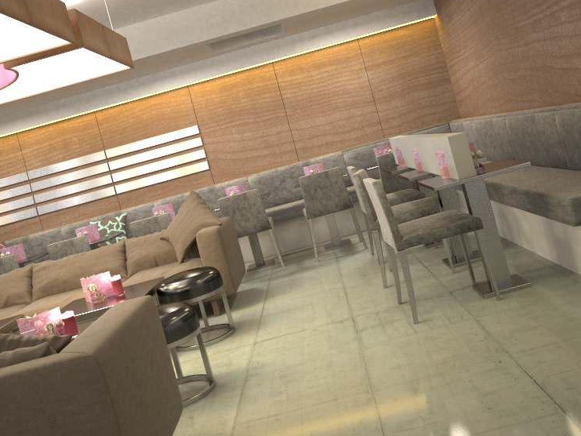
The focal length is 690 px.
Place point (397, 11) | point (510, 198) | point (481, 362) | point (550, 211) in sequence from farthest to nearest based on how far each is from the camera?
point (397, 11), point (510, 198), point (550, 211), point (481, 362)

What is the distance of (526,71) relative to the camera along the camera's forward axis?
5033 millimetres

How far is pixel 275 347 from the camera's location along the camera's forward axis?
12.8 feet

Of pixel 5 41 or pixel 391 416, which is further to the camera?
pixel 5 41

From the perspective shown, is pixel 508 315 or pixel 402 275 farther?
pixel 402 275

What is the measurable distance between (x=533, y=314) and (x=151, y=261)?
10.2ft

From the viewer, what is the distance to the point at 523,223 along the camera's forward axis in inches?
177

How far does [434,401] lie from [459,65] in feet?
16.1

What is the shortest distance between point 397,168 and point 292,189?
2.09m

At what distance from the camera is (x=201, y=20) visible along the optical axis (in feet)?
20.2

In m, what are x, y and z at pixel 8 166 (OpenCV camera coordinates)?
(-3.13, -0.57, 7.64)

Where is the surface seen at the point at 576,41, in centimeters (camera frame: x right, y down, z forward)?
(169, -104, 404)

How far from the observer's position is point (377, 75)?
7446mm

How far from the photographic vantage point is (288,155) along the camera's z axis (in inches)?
298

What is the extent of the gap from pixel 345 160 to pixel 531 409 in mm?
5146

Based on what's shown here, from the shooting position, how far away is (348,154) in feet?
24.2

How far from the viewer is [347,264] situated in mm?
5684

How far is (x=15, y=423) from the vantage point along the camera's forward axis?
210cm

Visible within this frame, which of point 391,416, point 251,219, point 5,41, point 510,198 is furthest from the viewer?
point 251,219

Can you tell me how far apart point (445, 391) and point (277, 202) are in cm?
485

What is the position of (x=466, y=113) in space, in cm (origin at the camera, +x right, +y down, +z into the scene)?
(184, -109, 717)

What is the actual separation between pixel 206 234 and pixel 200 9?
232cm
